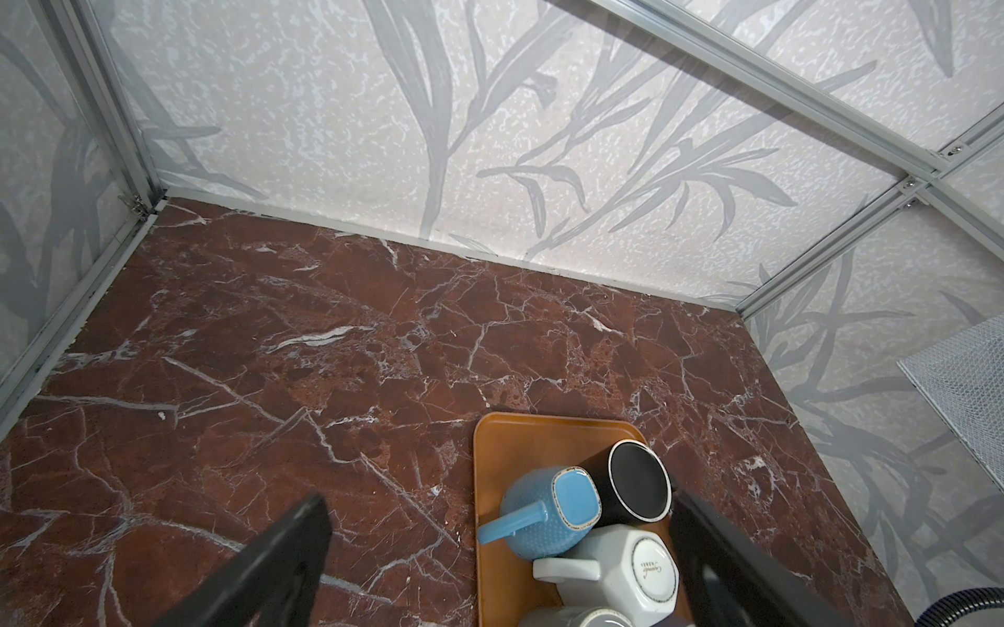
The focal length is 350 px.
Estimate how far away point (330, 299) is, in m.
0.484
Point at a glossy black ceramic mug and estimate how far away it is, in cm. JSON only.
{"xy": [625, 468], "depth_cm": 38.8}
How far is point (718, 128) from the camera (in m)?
0.544
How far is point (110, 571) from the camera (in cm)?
28.0
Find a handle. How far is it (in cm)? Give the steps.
Pixel: (531, 514)
Edges: (477, 538), (546, 508)
Size in the image = √((546 - 477)² + (538 - 508)²) = 75 px
True size ≈ 7.6 cm
Depth = focal length × true size / size in the image = 350 × 7.6 / 75 = 35.5 cm
